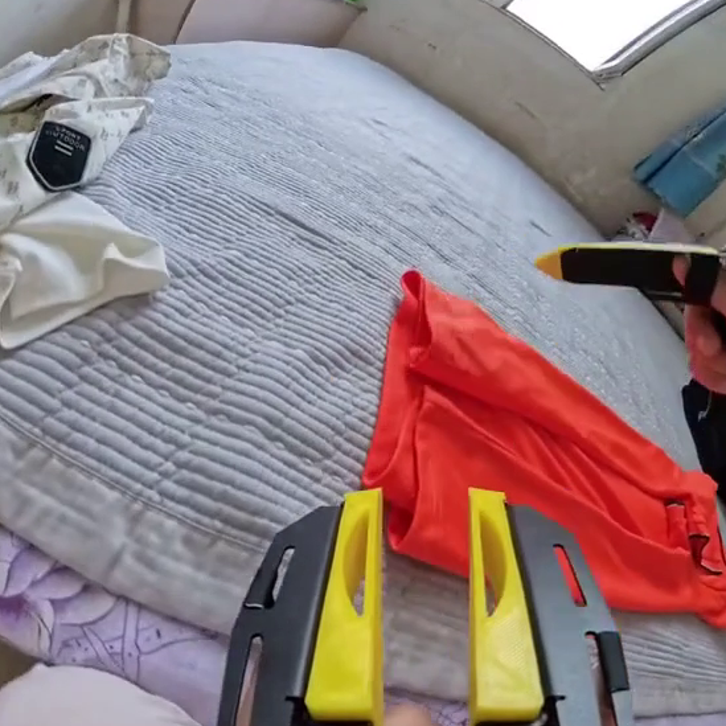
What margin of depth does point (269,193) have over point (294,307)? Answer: 9.6cm
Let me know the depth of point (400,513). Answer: 20.1cm
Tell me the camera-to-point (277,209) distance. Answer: 35.5cm
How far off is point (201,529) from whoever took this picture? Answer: 15.7cm
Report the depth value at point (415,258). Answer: 42.5cm
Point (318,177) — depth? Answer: 44.9cm
